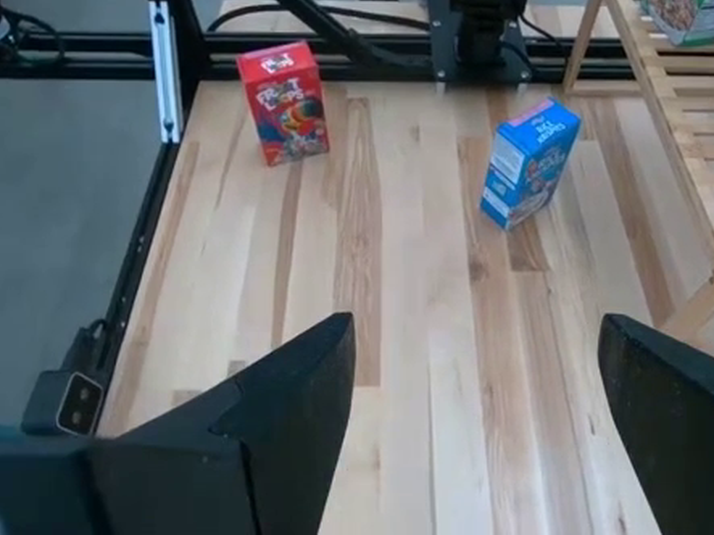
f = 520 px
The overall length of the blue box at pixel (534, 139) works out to 13.8 centimeters.
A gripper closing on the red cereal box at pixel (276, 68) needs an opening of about 7.3 centimeters.
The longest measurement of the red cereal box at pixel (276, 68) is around 12.5 centimeters.
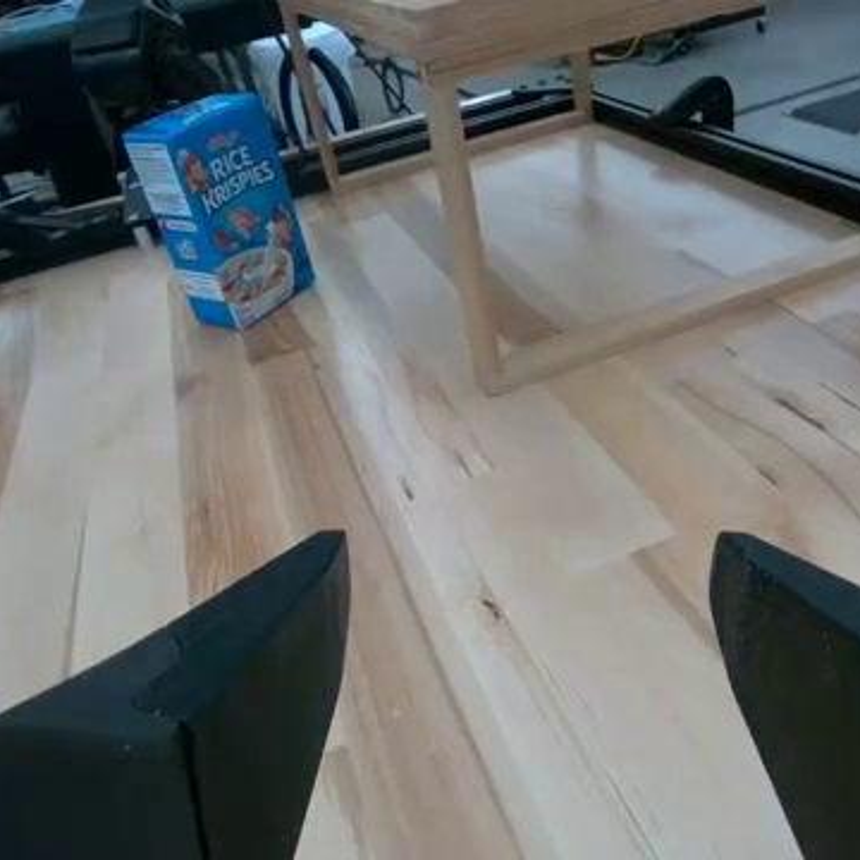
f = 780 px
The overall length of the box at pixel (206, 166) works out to 12.8 centimeters.
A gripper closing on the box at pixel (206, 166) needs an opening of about 8.3 centimeters.
